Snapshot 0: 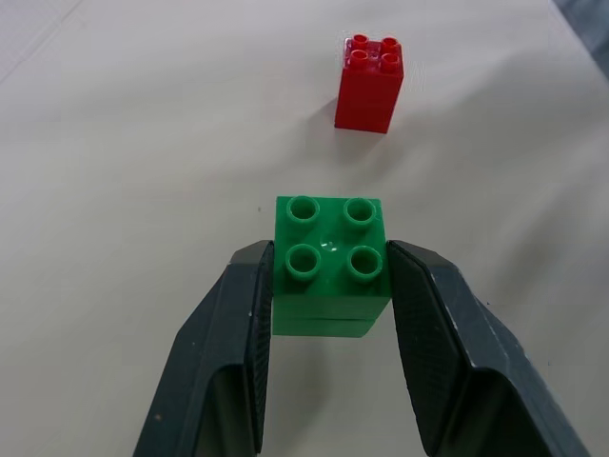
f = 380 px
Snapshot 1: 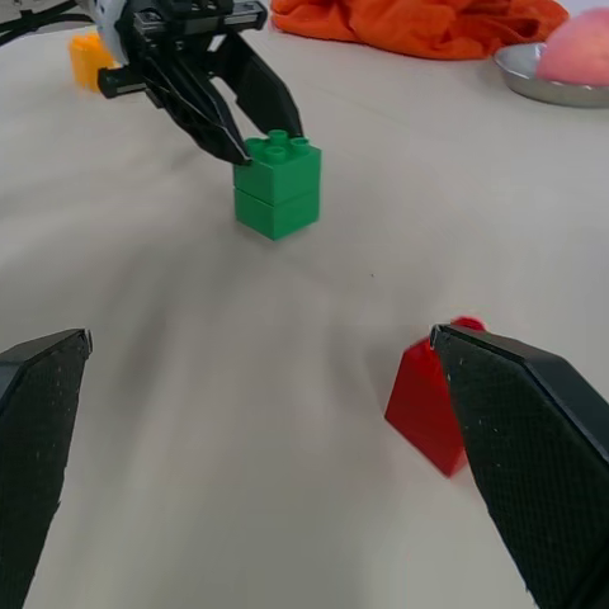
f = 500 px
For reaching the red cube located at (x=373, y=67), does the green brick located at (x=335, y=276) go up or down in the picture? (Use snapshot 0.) up
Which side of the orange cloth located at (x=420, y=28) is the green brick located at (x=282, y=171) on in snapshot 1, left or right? left
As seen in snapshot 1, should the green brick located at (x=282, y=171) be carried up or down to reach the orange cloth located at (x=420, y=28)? up
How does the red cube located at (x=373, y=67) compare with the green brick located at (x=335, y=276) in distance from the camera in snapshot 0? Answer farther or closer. farther
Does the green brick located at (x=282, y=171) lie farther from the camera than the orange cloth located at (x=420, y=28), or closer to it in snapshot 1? closer
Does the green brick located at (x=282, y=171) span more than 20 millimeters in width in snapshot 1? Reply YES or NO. YES
